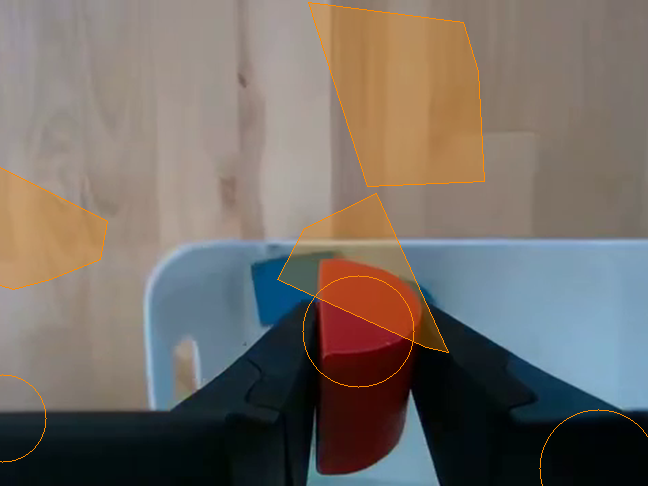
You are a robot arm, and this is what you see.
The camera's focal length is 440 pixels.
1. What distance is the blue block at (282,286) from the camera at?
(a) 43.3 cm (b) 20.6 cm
(b) 20.6 cm
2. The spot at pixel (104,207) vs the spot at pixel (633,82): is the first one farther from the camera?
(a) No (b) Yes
(b) Yes
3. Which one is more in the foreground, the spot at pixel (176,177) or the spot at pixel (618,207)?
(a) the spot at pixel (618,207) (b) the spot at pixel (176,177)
(a) the spot at pixel (618,207)
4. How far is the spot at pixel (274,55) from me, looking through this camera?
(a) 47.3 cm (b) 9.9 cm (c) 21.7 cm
(c) 21.7 cm
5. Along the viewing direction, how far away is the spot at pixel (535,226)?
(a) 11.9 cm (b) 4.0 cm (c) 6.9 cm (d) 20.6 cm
(d) 20.6 cm
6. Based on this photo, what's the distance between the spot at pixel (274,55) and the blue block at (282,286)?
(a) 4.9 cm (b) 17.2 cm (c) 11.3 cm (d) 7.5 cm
(c) 11.3 cm
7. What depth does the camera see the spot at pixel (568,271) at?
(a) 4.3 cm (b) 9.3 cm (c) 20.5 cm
(c) 20.5 cm
